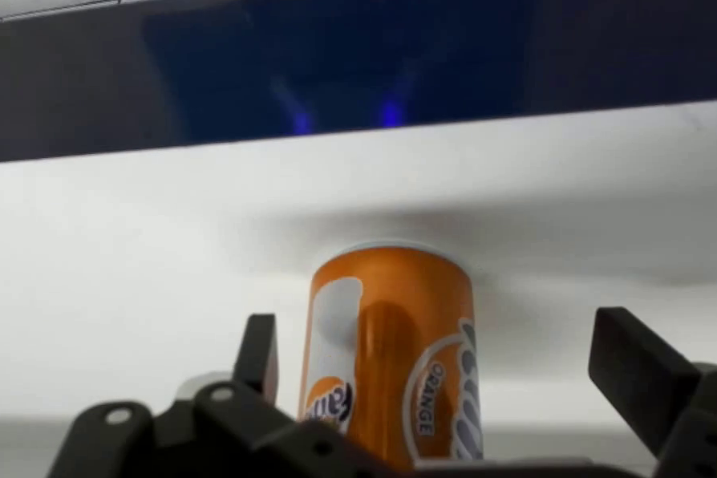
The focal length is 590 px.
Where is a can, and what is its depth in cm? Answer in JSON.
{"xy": [387, 338], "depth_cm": 17.1}
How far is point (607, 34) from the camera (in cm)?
15.4
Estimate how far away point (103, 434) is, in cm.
10.3
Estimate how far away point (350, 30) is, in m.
0.176
